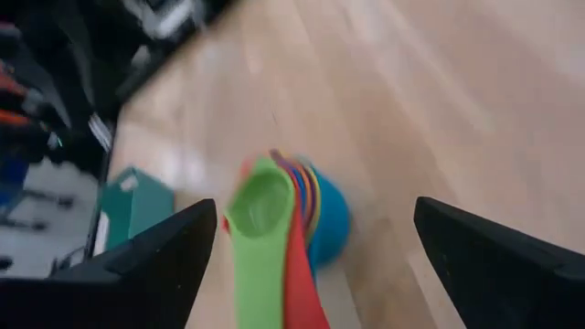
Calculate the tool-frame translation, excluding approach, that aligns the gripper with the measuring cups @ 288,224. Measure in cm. Shift 1.2 centimeters left and 4.2 centimeters down.
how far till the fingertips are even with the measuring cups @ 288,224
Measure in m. Close to 0.061 meters.
